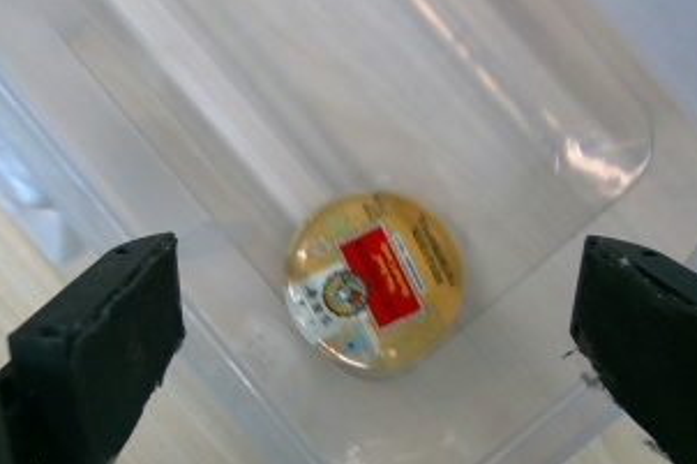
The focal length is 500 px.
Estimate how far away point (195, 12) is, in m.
0.222
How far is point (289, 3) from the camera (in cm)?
22.1
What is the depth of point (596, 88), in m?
0.219
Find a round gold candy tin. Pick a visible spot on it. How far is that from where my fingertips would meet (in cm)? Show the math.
Where the fingertips would meet: at (373, 259), depth ≈ 11.2 cm
Round gold candy tin: at (372, 292), depth ≈ 19.2 cm
Ahead = object depth - fingertip depth = 19.2 - 11.2 = 8.0 cm
Right of the fingertips ≈ 0.6 cm
Down from the fingertips ≈ 1.7 cm
Distance = √(ahead² + right² + down²) = √(8.0² + 0.6² + 1.7²) = 8.2 cm
